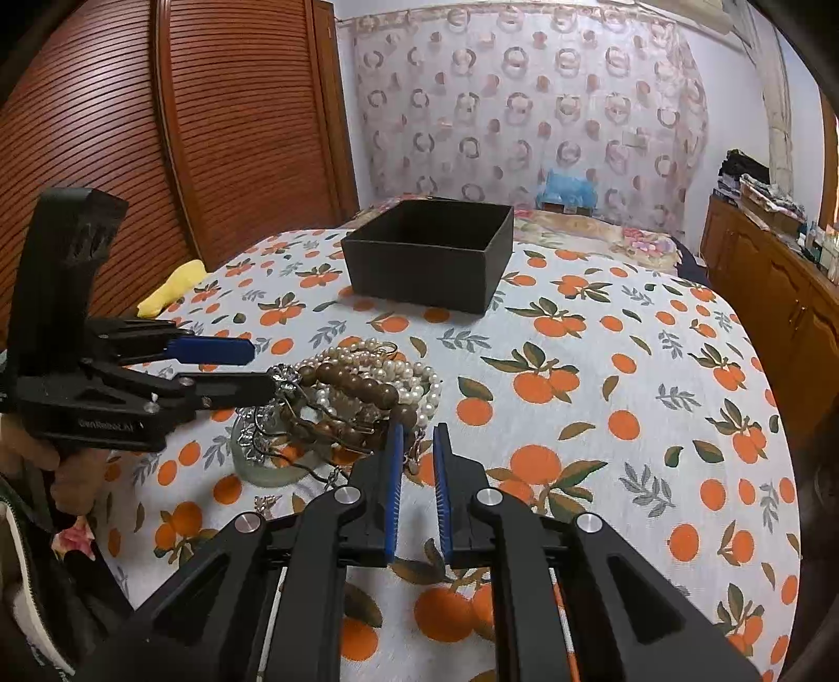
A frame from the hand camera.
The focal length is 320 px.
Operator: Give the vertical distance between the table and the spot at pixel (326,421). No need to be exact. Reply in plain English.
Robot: Relative to the table, the height of the spot at pixel (326,421) is 17 mm.
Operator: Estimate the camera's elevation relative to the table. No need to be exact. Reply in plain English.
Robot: The camera is 153 mm above the table.
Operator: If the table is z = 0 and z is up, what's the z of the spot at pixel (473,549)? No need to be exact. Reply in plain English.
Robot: Relative to the table, the height of the spot at pixel (473,549) is 74 mm.
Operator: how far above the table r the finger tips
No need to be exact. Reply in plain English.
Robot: The tool tip's height over the table is 40 mm.
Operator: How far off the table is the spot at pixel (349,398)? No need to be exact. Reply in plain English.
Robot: The spot at pixel (349,398) is 21 mm above the table.
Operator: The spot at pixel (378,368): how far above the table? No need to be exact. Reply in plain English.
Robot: The spot at pixel (378,368) is 26 mm above the table.
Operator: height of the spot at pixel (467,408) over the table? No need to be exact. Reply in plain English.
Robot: Measured up from the table, the spot at pixel (467,408) is at 0 mm.
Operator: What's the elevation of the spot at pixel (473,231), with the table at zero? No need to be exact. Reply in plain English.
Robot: Relative to the table, the height of the spot at pixel (473,231) is 26 mm.
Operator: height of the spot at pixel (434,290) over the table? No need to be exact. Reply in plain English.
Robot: The spot at pixel (434,290) is 17 mm above the table.
